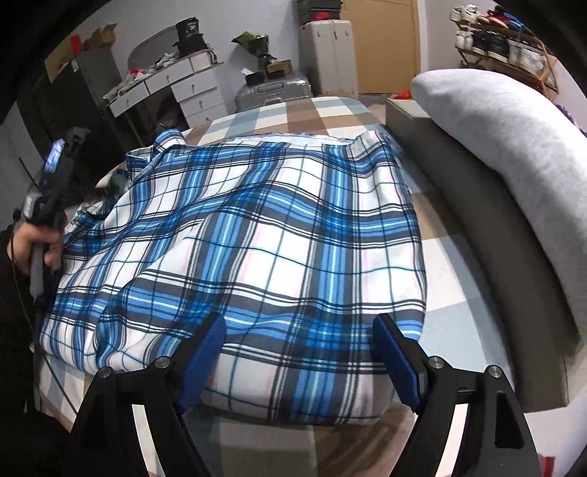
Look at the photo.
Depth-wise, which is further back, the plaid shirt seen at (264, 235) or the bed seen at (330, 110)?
the bed
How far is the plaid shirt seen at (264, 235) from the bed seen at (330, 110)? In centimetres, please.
37.8 centimetres
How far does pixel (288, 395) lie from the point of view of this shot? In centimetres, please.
10.5 centimetres
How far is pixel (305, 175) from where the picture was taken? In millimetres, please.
211 millimetres
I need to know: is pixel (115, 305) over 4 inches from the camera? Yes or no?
yes
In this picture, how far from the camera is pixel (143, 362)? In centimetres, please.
11.3 centimetres
